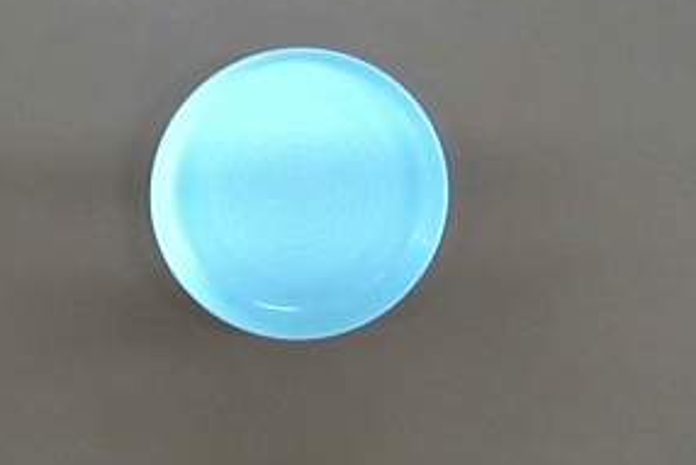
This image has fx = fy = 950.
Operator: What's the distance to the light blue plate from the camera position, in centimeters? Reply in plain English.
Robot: It's 59.6 cm away.
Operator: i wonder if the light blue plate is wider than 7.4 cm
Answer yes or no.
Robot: yes
